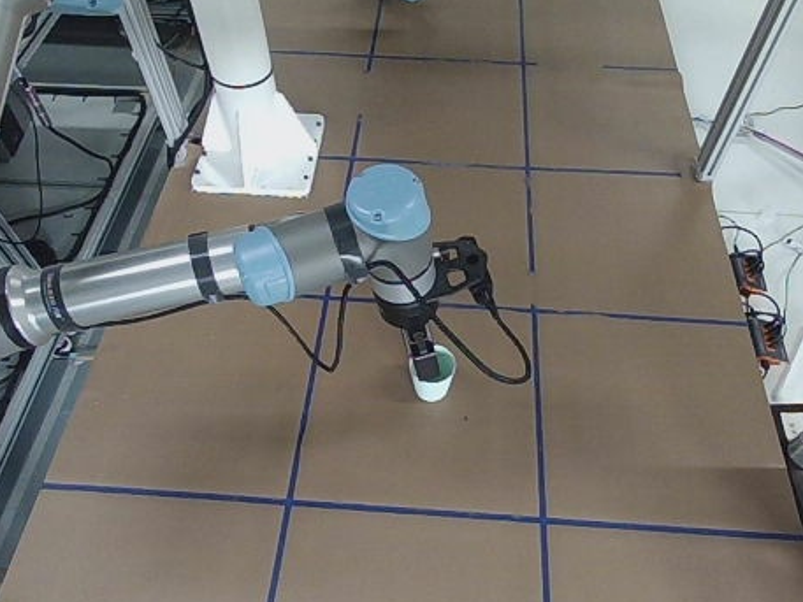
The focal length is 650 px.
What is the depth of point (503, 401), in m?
1.13
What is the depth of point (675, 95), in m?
1.63
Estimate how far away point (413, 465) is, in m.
1.06
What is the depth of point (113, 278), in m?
0.71
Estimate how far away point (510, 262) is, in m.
1.30
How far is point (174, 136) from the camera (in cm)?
142.1
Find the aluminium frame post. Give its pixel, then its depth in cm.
(774, 41), 114.8 cm
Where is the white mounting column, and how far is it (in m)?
(250, 139), 1.360 m
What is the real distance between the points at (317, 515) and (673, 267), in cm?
84.0
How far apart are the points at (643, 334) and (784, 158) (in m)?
0.79
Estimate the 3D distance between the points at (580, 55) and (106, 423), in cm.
144.9
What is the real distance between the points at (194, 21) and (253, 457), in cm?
79.1
